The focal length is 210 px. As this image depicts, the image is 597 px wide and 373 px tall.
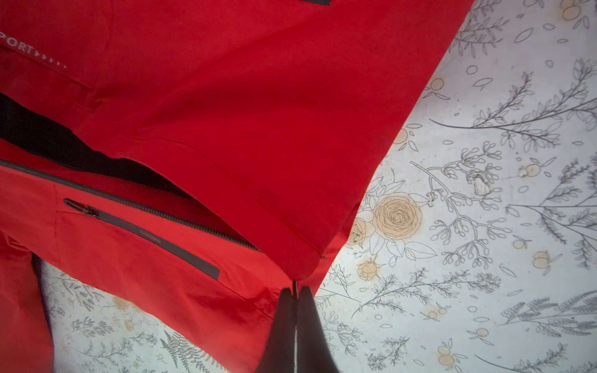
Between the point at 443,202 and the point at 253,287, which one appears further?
the point at 253,287

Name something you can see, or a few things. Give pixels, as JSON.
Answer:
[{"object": "zipper teeth", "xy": [145, 210]}, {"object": "jacket", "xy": [226, 112]}]

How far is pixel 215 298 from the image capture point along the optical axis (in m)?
0.236

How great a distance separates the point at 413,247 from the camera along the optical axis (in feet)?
0.610

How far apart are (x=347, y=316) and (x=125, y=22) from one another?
1.125 feet

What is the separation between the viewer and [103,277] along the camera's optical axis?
0.279 metres

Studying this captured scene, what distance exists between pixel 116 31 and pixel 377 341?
0.382 meters

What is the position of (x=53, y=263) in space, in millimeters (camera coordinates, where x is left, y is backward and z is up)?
(339, -294, -105)

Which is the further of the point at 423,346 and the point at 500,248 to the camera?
the point at 423,346

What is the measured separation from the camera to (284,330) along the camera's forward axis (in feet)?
0.229

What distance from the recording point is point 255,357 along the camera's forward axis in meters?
0.232

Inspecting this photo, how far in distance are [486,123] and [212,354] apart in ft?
1.146

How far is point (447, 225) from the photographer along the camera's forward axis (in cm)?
17.5

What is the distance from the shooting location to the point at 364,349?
220mm

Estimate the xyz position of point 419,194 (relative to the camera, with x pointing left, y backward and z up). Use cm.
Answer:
(-10.5, -17.6, -0.9)

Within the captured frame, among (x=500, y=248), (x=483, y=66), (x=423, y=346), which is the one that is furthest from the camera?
(x=423, y=346)

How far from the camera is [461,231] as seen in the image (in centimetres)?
17.3

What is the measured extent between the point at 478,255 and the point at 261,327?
213 millimetres
